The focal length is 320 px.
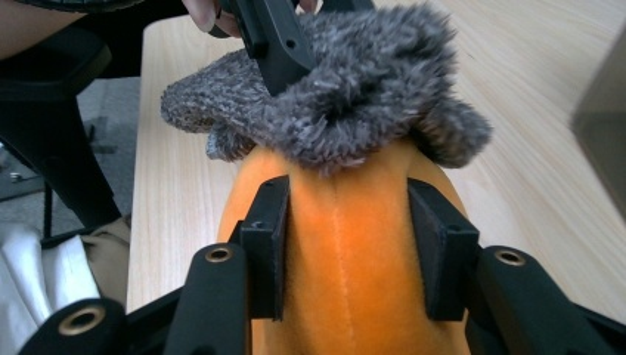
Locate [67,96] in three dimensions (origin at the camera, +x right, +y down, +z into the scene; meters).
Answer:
(-0.215, -0.070, 0.278)

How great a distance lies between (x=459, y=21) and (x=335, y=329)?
41.9 cm

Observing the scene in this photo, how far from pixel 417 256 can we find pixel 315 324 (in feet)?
0.097

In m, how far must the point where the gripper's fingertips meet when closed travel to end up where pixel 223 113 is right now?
0.052

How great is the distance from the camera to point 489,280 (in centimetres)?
6.1

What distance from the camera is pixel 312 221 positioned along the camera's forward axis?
0.264 ft

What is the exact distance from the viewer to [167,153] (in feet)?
0.920

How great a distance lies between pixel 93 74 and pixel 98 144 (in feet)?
3.778

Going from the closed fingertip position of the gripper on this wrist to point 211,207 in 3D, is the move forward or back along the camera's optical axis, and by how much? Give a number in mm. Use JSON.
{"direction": "forward", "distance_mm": 130}

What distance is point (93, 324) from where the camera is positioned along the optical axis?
5.0cm

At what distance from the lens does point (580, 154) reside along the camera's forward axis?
25.0 centimetres

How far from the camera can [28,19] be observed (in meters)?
0.250

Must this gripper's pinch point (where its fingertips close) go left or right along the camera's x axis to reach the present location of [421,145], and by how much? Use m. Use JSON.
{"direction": "right", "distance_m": 0.025}

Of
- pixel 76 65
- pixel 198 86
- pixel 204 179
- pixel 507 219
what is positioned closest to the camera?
pixel 198 86

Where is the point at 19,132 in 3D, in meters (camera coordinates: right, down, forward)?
(-0.297, -0.046, 0.323)

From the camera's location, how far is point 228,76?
0.123 meters

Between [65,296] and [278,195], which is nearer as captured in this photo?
[278,195]

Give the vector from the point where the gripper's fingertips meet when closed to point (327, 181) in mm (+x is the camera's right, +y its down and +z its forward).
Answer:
(-5, -6, -29)

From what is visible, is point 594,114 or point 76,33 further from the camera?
point 76,33

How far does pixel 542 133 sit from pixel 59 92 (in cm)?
40.9

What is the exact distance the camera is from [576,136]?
0.260 metres

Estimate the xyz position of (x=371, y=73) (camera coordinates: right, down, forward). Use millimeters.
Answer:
(17, -30, 92)

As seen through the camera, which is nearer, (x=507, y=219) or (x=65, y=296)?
(x=507, y=219)

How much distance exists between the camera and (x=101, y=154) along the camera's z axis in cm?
121.8

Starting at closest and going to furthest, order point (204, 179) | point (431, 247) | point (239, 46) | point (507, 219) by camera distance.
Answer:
point (431, 247)
point (507, 219)
point (204, 179)
point (239, 46)

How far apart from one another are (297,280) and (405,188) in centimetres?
3.7

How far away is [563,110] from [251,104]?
29.8 centimetres
